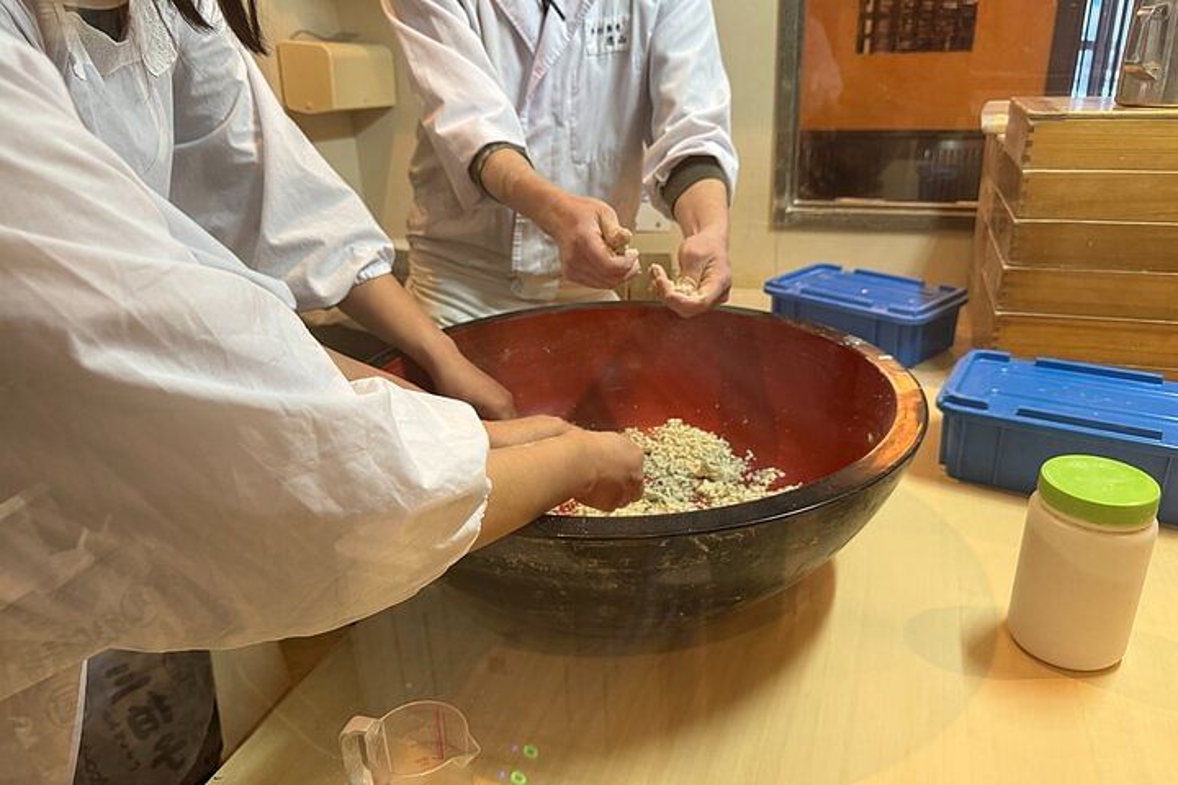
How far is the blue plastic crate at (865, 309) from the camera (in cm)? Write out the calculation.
Edge pixels: (765, 292), (956, 330)
Actual size ≈ 27.8 cm
Size in pixels = sqrt((956 - 765)^2 + (330 - 292)^2) = 195 px
Focal length ≈ 910 px
Distance from the camera = focal length * actual size / size in pixels = 910 * 27.8 / 195 = 129.7 cm
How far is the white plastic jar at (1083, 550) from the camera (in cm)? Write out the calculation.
Edge pixels: (1110, 458), (1057, 668)
Actual size ≈ 15.9 cm
Size in pixels = sqrt((1110 - 1057)^2 + (668 - 458)^2) = 217 px
Distance from the camera = focal length * actual size / size in pixels = 910 * 15.9 / 217 = 66.7 cm
